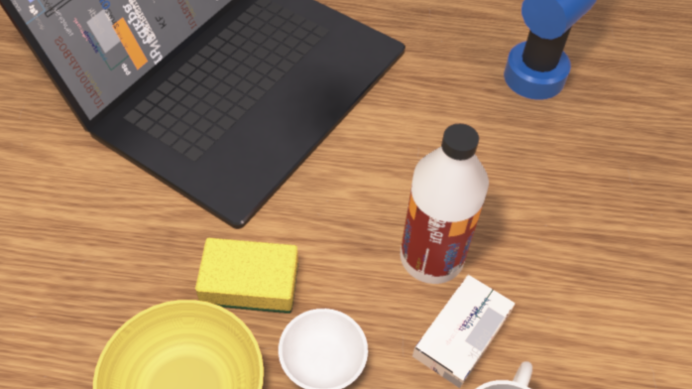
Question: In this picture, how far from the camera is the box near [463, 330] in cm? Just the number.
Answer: 72.5

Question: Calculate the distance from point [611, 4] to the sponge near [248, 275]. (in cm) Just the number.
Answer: 63.7

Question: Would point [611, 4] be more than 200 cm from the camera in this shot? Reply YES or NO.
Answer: NO.

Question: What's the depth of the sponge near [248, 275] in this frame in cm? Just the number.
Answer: 73.7

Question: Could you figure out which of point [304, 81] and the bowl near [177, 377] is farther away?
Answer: point [304, 81]

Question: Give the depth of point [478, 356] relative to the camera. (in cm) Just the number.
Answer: 71.1

